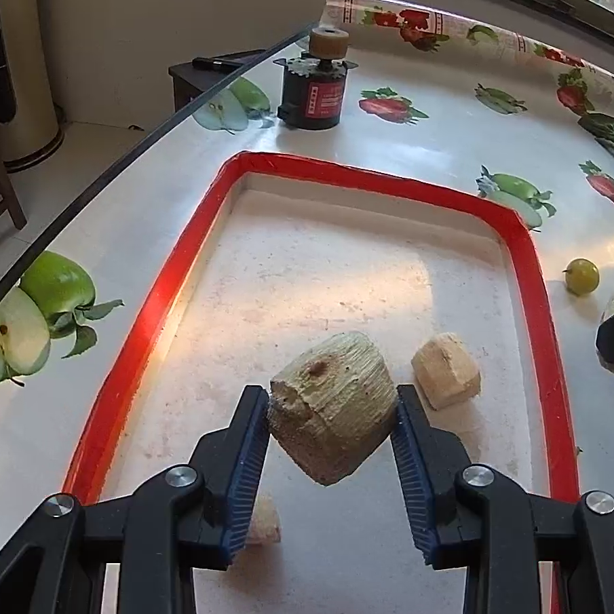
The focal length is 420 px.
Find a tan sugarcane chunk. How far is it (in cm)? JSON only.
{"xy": [332, 418], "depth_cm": 9.9}
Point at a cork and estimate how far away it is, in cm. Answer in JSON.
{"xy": [328, 45], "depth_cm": 31.1}
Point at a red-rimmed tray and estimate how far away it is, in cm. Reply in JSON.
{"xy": [125, 367], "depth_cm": 16.3}
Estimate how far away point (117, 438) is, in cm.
15.3
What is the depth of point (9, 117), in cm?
127.6
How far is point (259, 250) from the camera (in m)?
0.253
